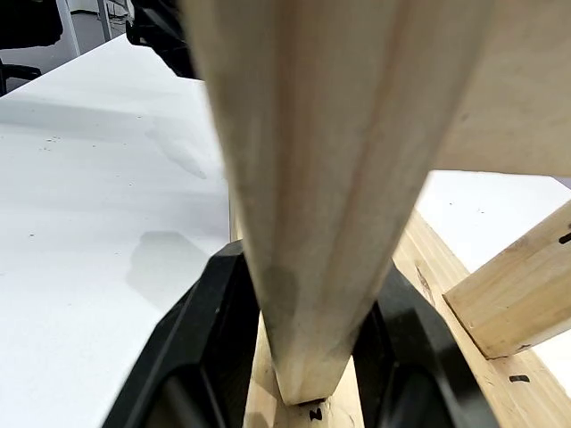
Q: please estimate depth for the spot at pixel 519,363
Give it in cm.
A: Approx. 15.4 cm
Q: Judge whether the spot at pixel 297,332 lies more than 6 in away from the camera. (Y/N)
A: N
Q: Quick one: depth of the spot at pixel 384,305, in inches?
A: Approx. 2.4 in
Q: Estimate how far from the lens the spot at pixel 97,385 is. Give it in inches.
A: Approx. 4.5 in
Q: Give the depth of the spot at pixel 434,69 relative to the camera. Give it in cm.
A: Approx. 3.3 cm
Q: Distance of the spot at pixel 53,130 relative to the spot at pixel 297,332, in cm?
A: Approx. 32.7 cm
